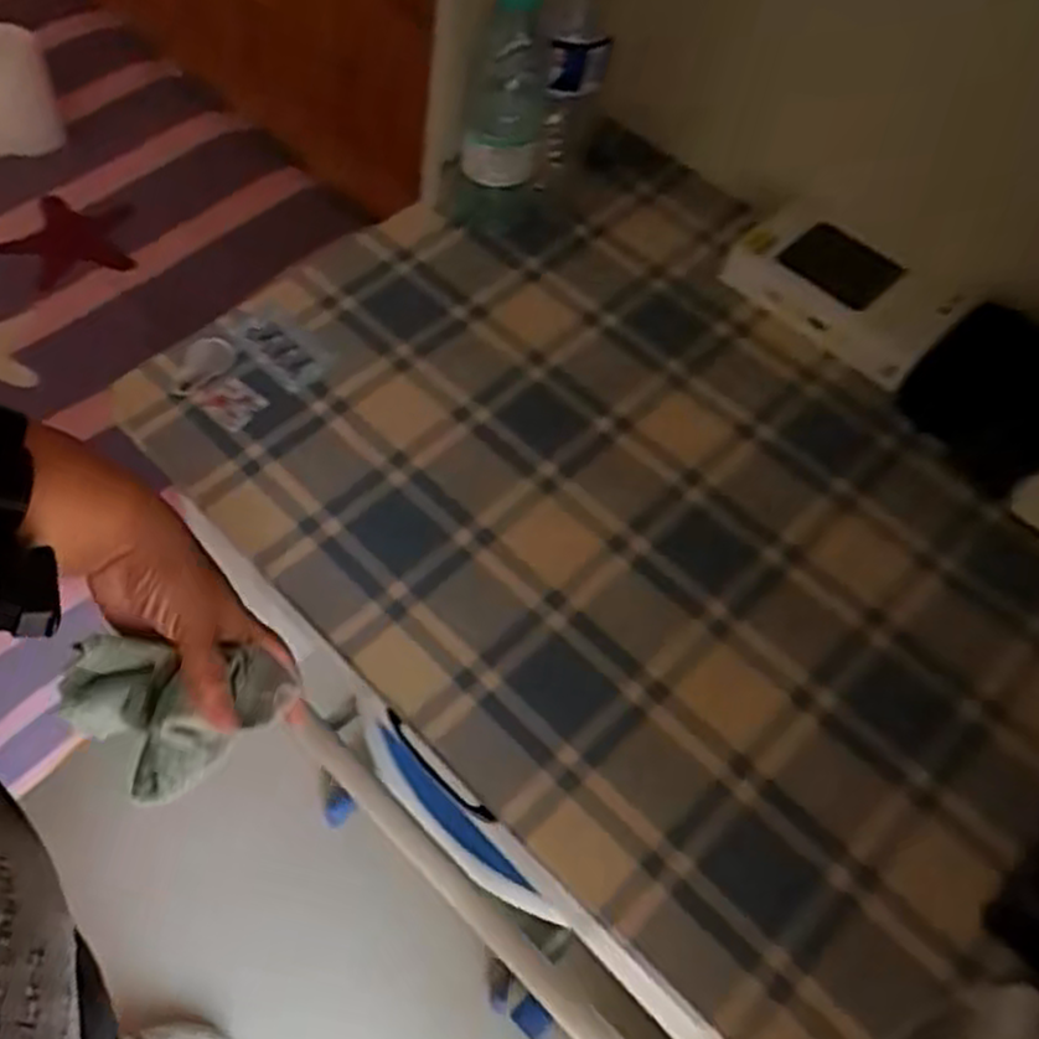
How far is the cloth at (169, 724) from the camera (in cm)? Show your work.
Edges: (58, 687), (297, 687)
Real size: about 13.2 cm
Apparent size = 297 - 58 = 239 px
Focal length: about 940 px
Depth = focal length * real size / apparent size = 940 * 13.2 / 239 = 51.9 cm
